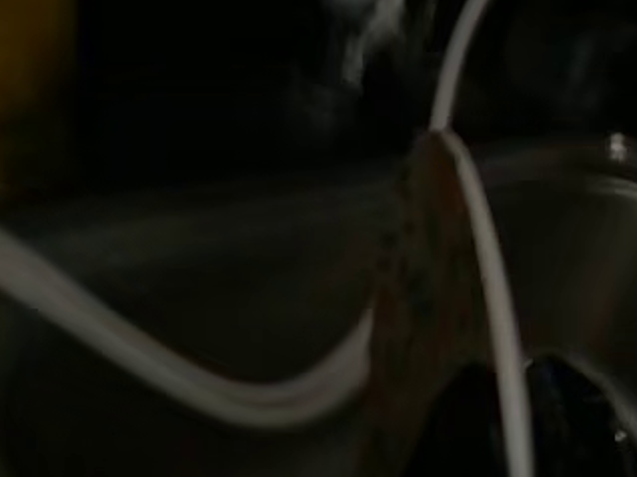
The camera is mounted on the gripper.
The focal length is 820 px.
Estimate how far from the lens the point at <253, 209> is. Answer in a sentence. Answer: From the lens, the point at <253, 209> is about 399 millimetres away.
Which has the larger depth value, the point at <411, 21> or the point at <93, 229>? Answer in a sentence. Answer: Comparing the point at <93, 229> and the point at <411, 21>, the more distant object is the point at <411, 21>.
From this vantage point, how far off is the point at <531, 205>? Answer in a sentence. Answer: The depth of the point at <531, 205> is 526 millimetres.
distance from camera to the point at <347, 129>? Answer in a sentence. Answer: Measured from the camera, the point at <347, 129> is 458 millimetres away.
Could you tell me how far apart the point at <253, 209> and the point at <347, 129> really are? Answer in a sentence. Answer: A string stretched from the point at <253, 209> to the point at <347, 129> would measure 88 millimetres.
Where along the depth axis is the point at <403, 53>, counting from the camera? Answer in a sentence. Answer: The point at <403, 53> appears at a camera distance of 439 millimetres.
